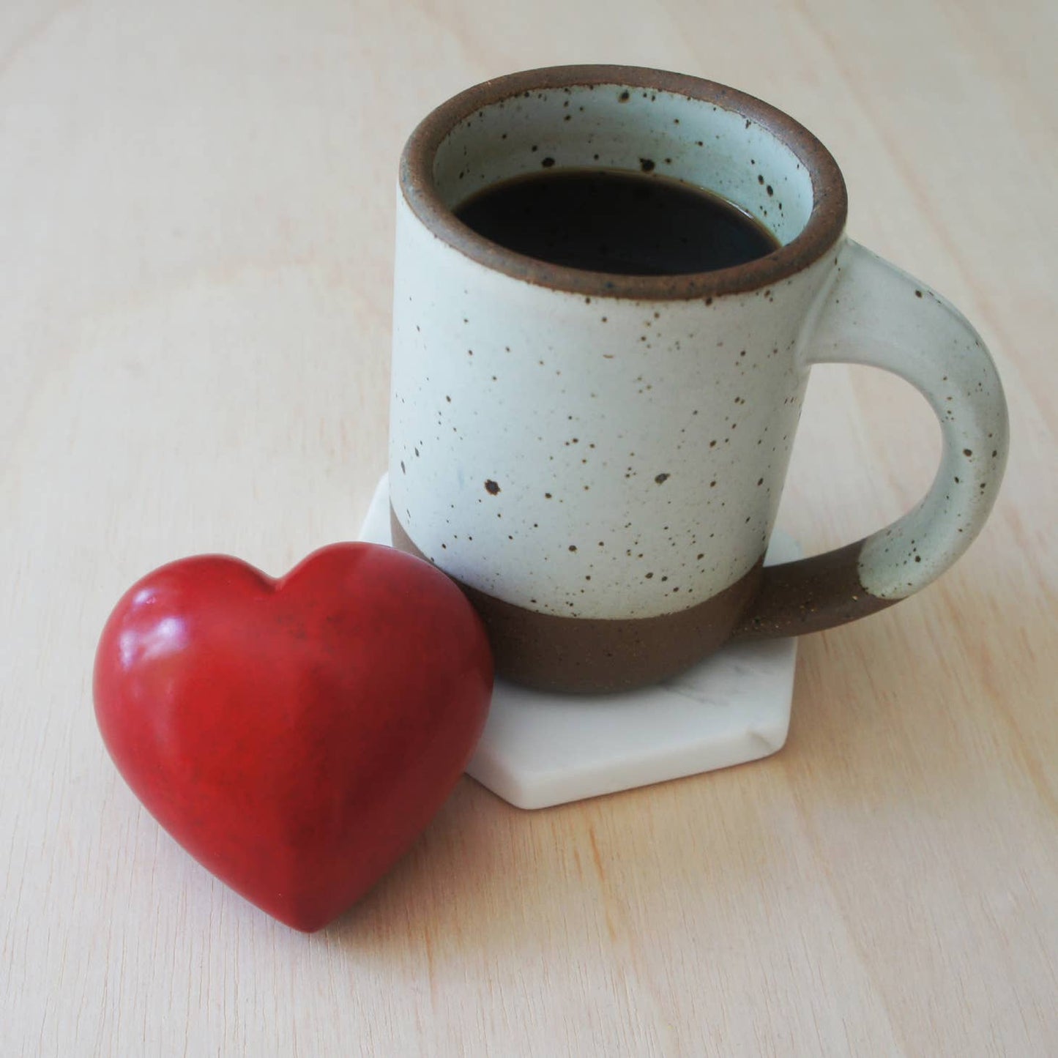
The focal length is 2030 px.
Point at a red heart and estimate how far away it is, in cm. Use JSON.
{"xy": [294, 715], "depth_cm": 37.8}
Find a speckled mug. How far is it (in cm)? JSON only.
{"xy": [652, 389], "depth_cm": 37.8}
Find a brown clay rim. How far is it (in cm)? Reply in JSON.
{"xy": [606, 282], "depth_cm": 36.5}
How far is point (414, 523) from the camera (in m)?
0.430
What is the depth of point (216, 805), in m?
0.382
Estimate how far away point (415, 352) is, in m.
0.400
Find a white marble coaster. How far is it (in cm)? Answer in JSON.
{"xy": [630, 720], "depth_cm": 43.3}
